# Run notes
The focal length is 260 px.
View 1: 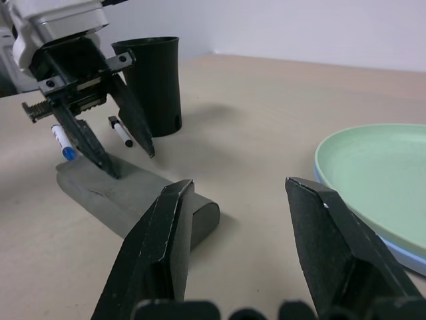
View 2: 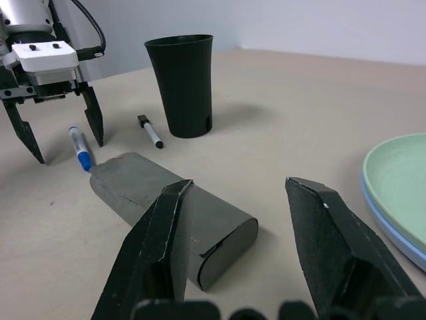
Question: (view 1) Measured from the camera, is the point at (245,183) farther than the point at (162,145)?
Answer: no

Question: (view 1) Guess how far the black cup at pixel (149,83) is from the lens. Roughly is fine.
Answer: approx. 30 cm

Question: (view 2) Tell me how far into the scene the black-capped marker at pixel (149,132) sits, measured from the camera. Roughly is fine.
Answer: approx. 33 cm

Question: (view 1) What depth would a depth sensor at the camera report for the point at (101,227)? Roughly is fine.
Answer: approx. 20 cm

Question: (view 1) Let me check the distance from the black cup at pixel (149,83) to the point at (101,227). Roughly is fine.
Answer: approx. 17 cm

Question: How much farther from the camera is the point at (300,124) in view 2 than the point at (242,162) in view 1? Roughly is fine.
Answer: 7 cm

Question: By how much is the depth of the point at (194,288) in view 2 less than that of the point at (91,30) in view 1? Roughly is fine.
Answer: 3 cm

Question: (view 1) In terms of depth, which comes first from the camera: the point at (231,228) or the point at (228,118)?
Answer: the point at (231,228)

